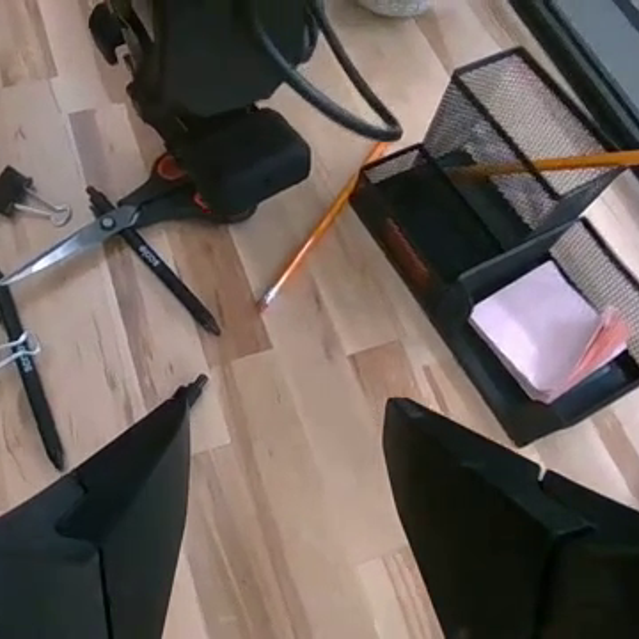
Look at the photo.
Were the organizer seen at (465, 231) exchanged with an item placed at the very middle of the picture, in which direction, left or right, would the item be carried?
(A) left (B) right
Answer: (B) right
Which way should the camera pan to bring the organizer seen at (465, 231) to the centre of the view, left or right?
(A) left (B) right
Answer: (B) right
